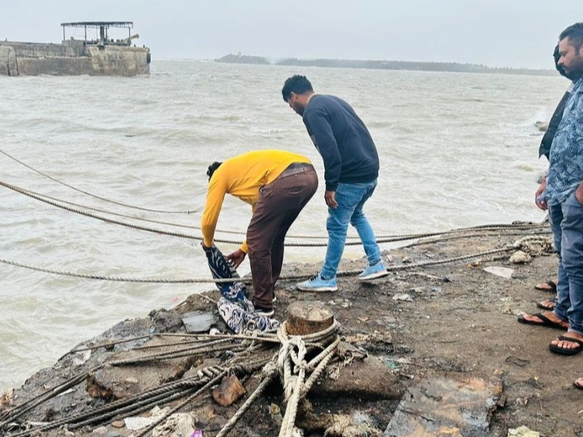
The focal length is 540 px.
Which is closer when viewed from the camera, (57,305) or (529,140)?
(57,305)

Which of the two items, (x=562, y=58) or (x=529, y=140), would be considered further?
(x=529, y=140)

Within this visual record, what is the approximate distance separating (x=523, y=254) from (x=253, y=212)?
10.6ft

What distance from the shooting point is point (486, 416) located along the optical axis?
268cm

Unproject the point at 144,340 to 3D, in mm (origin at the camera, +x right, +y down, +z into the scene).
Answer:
(-1096, 907, 3938)

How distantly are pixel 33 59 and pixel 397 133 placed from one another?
1472 inches

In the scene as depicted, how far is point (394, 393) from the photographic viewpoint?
9.52 feet

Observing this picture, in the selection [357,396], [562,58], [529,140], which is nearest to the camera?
[357,396]

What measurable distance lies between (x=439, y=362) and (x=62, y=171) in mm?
11814

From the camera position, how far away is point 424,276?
5163 millimetres

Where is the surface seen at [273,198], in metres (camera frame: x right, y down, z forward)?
(-0.12, -0.13, 3.60)

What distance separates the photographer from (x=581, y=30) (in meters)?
3.40

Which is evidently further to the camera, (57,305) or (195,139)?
(195,139)

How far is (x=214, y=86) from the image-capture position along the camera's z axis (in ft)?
176

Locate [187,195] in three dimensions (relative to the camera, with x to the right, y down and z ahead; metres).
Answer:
(-2.21, -0.50, 11.30)

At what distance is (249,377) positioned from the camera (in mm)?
2909

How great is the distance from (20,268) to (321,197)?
242 inches

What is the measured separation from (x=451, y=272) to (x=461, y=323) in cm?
139

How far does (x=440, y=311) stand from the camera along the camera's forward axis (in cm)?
428

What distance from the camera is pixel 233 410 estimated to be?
2760mm

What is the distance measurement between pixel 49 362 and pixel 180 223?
4.78m

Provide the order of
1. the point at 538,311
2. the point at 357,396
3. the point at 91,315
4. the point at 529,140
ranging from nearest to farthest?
the point at 357,396
the point at 538,311
the point at 91,315
the point at 529,140

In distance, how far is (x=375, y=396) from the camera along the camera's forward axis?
2872 millimetres
